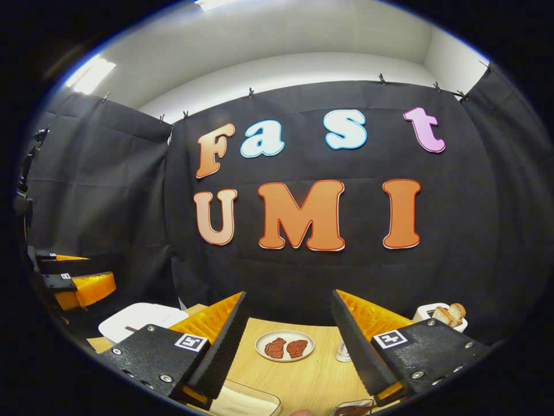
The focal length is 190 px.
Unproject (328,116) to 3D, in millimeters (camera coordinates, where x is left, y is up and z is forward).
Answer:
(-227, 478, 730)

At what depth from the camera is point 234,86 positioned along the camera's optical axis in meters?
1.010

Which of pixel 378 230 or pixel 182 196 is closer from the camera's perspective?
pixel 378 230

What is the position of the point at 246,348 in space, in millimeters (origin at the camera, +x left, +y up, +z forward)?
(122, -580, 483)

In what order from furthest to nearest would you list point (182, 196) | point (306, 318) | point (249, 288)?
1. point (182, 196)
2. point (249, 288)
3. point (306, 318)

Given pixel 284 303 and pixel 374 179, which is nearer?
pixel 374 179

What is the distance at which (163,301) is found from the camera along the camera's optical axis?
100.2 centimetres

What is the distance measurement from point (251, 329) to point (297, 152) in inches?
35.51

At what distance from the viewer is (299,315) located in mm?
742

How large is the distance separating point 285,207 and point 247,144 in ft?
1.336

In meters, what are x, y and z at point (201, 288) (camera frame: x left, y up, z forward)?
(0.472, -0.548, 0.967)

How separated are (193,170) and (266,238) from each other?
0.614 meters

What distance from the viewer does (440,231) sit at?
540 mm

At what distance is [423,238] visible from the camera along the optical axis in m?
0.569

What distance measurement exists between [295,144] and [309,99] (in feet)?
0.998

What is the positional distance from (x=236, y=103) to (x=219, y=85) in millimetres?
443

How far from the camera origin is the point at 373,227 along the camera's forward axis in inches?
25.69

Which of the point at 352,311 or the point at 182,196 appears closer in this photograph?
the point at 352,311

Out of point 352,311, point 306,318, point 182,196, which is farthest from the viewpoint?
point 182,196

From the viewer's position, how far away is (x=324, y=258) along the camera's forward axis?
716mm

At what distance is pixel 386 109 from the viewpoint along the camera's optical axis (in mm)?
639

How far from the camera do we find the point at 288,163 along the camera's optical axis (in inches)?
30.77

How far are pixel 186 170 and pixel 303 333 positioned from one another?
1.137 metres
